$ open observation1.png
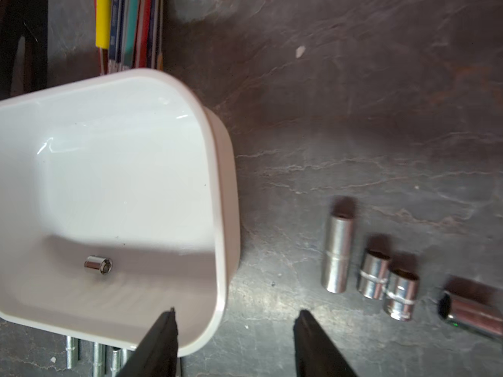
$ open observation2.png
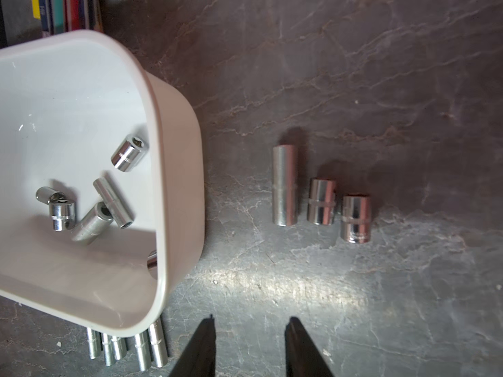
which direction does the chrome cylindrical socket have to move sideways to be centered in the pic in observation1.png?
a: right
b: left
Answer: b
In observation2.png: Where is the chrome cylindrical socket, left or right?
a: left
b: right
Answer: b
